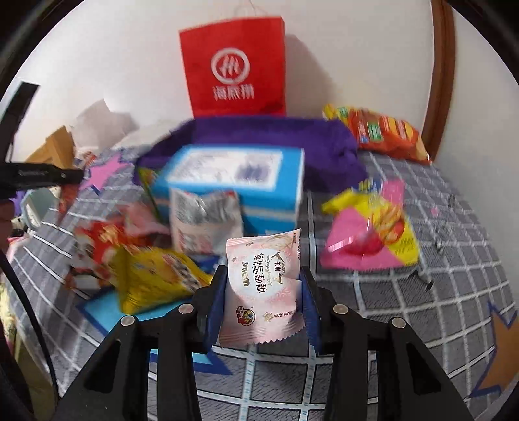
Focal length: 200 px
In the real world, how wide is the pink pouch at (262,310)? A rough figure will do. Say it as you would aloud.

Four centimetres.

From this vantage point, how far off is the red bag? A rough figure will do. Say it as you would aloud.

Thirty-two centimetres.

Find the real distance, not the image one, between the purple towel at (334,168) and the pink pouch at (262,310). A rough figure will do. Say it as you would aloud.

Twenty centimetres.

